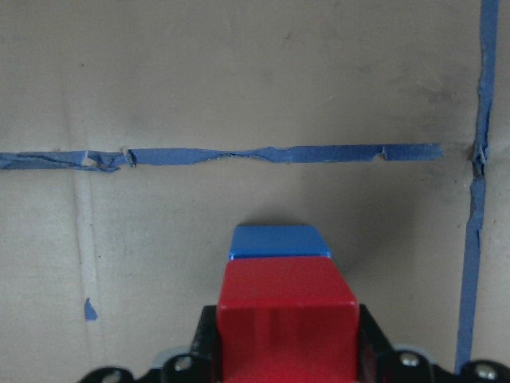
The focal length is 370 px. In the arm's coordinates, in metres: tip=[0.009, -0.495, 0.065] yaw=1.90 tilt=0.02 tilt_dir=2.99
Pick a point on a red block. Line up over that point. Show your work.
Red block: at (288, 318)
Spot straight below the gripper: (283, 325)
Error right in the image ≈ -0.001 m
Error up in the image ≈ 0.017 m
Image right, in the arm's axes = (cos(yaw), sin(yaw)) = (cos(1.90), sin(1.90)) = (-0.323, 0.946)
Image up, in the arm's axes = (-sin(yaw), cos(yaw)) = (-0.946, -0.323)
Move = error right × image right + error up × image up = -0.001 × (-0.323, 0.946) + 0.017 × (-0.946, -0.323) = (-0.016, -0.006) m
Goal = tip + move = (0.009, -0.495) + (-0.016, -0.006) = (-0.007, -0.501) m
Length of the move = √((-0.016)² + (-0.006)²) = 0.017 m
Lined up before the move (within 0.02 m)? 0.017 < 0.02, so yes
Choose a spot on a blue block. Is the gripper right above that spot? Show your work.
Blue block: at (252, 241)
Spot straight below the gripper: (283, 325)
Error right in the image ≈ -0.014 m
Error up in the image ≈ 0.028 m
Image right, in the arm's axes = (cos(yaw), sin(yaw)) = (cos(1.90), sin(1.90)) = (-0.323, 0.946)
Image up, in the arm's axes = (-sin(yaw), cos(yaw)) = (-0.946, -0.323)
Move = error right × image right + error up × image up = -0.014 × (-0.323, 0.946) + 0.028 × (-0.946, -0.323) = (-0.022, -0.022) m
Goal = tip + move = (0.009, -0.495) + (-0.022, -0.022) = (-0.013, -0.517) m
Length of the move = √((-0.022)² + (-0.022)²) = 0.031 m
Lined up (within 0.02 m)? 0.031 ≥ 0.02, so no
